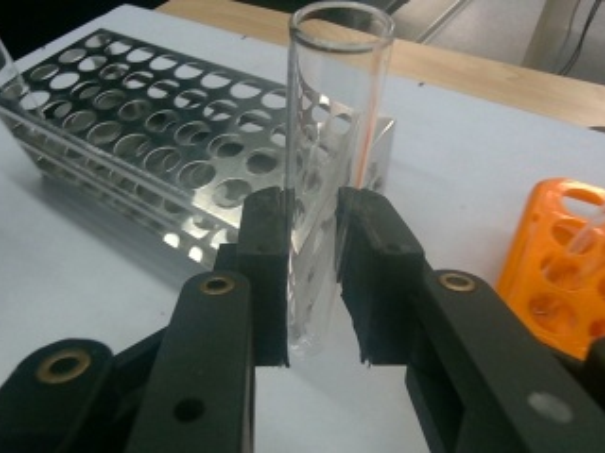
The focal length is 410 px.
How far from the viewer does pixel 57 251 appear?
26.4cm

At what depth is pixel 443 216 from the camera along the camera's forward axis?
0.27 meters

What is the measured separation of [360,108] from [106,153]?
0.18m

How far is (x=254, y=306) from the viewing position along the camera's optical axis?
80mm

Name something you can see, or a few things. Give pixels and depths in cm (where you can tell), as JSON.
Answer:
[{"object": "clear glass test tube", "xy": [335, 142]}, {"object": "metal rack", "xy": [167, 121], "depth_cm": 22.4}]

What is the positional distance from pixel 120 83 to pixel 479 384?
264 millimetres

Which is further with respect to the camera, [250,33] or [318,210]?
[250,33]

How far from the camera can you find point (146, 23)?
477 millimetres

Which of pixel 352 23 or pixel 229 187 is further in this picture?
pixel 229 187

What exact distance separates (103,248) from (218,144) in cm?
11.9

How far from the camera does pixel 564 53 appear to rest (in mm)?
1401

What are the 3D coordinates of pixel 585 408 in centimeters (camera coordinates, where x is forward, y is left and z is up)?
(5.0, -3.3, -2.2)

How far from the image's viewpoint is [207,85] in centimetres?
24.4

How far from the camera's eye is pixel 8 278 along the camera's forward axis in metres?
0.25

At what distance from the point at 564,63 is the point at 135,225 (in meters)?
1.62

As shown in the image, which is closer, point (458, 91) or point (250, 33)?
point (458, 91)

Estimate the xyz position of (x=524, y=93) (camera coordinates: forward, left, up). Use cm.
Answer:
(37.9, -20.0, 12.1)

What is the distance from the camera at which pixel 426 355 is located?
0.08 metres
